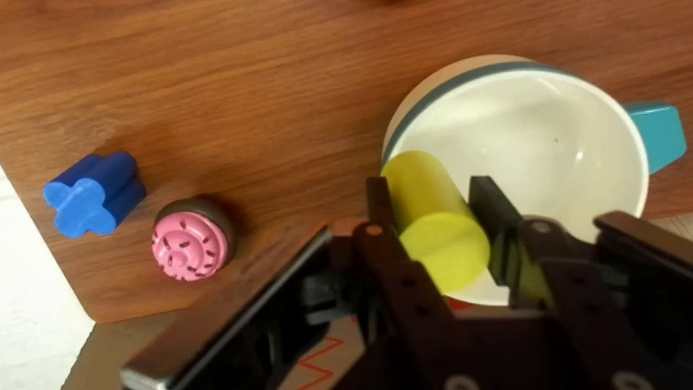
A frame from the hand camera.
what length is the teal handle -> 3.1 cm or so.
Can you measure the teal handle at (654, 115) to the blue block at (93, 195)? -> 28.5 cm
